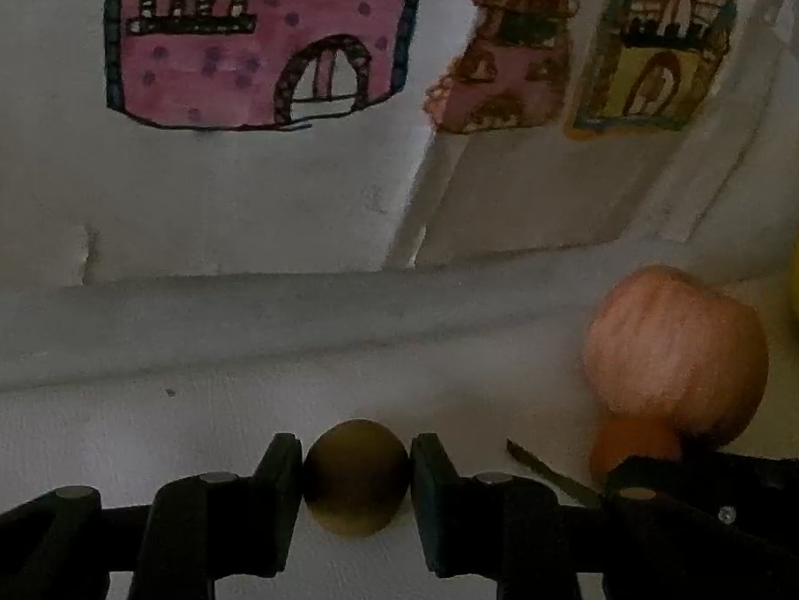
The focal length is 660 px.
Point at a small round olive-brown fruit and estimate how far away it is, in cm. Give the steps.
Position in the image: (355, 467)
Edge pixels: (327, 528), (382, 425)
Size in pixels = √((382 - 327)² + (528 - 425)²) = 117 px
Actual size ≈ 2.7 cm
Distance = focal length × actual size / size in pixels = 660 × 2.7 / 117 = 15.2 cm
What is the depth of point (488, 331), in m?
0.24
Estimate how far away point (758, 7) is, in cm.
21.2
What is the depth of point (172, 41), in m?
0.13
